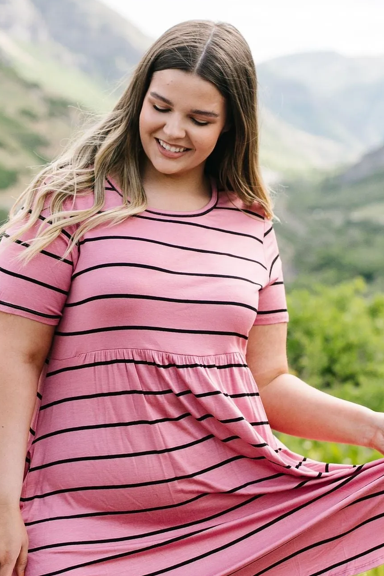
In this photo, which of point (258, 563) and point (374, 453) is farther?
point (374, 453)

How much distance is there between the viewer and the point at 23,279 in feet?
6.56

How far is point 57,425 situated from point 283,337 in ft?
2.03

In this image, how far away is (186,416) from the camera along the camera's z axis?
6.76ft

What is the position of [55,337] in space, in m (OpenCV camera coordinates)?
(-0.27, 0.10, 2.07)

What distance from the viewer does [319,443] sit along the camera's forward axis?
18.2ft

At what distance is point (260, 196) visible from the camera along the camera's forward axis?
235 centimetres

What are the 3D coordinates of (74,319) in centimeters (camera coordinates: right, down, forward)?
(-23, 6, 203)

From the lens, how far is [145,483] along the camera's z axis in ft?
6.58

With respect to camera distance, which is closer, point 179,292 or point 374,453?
point 179,292

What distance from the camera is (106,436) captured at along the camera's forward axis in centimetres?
201

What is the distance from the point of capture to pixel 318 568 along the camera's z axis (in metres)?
2.22

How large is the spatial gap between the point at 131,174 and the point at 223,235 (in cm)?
23

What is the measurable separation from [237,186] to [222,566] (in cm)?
81

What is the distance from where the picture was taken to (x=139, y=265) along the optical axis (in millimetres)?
2032

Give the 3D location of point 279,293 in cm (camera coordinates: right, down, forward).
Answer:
(19, 1, 235)

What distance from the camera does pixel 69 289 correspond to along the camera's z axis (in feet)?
6.67

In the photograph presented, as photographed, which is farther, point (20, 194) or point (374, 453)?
point (374, 453)

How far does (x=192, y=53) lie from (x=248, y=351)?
65 cm

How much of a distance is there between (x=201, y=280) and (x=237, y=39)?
50cm

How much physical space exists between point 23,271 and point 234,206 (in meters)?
0.53
